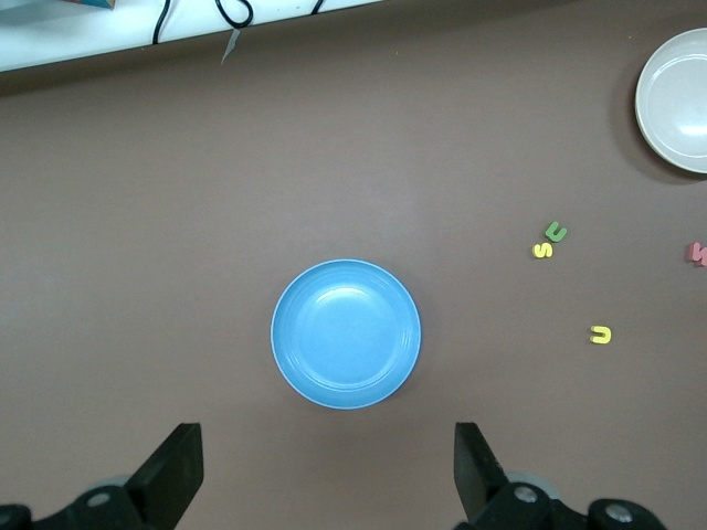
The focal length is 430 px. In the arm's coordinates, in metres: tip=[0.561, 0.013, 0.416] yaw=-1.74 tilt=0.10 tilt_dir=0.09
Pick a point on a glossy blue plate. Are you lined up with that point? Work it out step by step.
Glossy blue plate: pixel (347, 332)
Spot straight below the gripper: (357, 317)
Offset right in the image ≈ -0.014 m
Offset up in the image ≈ -0.022 m
Image right, in the arm's axes = (cos(yaw), sin(yaw)) = (cos(-1.74), sin(-1.74)) = (-0.168, -0.986)
Image up, in the arm's axes = (-sin(yaw), cos(yaw)) = (0.986, -0.168)
Move = offset right × image right + offset up × image up = -0.014 × (-0.168, -0.986) + (-0.022) × (0.986, -0.168) = (-0.019, 0.018) m
Target = tip + move = (0.561, 0.013) + (-0.019, 0.018) = (0.542, 0.031) m
Length of the move = √((-0.019)² + 0.018²) = 0.026 m
Lined up (within 0.02 m)? 0.026 ≥ 0.02, so no
